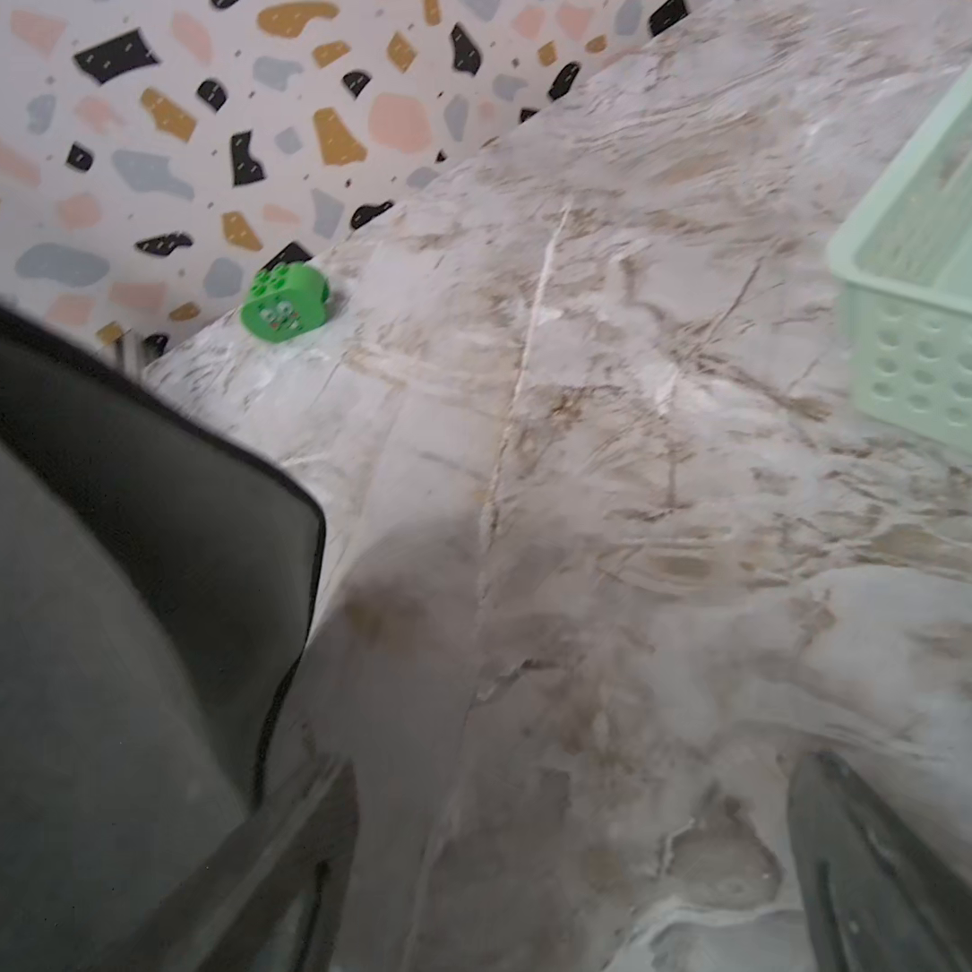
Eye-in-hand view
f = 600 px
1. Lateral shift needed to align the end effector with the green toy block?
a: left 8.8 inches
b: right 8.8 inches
a: left 8.8 inches
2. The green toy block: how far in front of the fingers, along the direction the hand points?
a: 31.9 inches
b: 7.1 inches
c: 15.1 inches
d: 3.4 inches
c: 15.1 inches
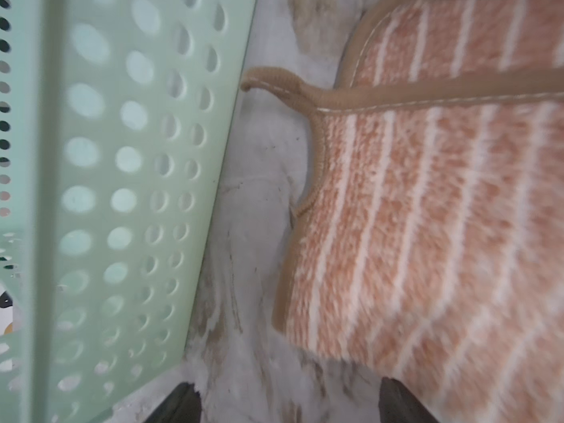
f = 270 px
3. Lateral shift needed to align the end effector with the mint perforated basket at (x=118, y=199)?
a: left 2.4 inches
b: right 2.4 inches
a: left 2.4 inches
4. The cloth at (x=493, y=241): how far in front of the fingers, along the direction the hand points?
0.6 inches
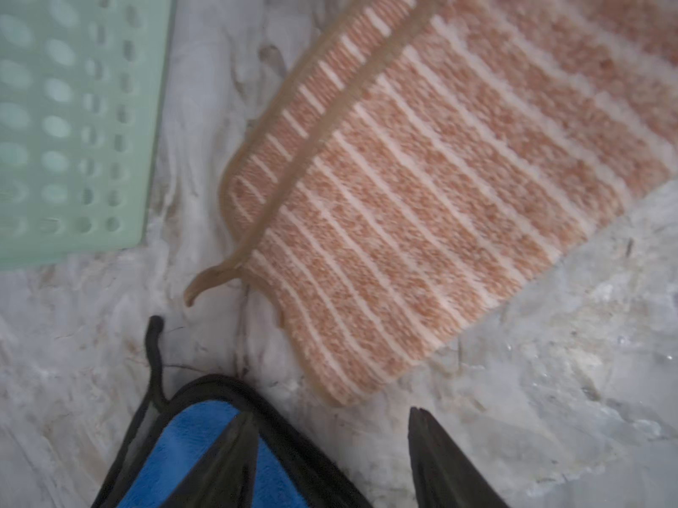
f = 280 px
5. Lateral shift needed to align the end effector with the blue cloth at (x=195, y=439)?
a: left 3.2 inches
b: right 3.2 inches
a: left 3.2 inches
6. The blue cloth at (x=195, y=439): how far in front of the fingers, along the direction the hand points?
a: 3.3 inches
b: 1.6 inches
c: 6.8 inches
b: 1.6 inches
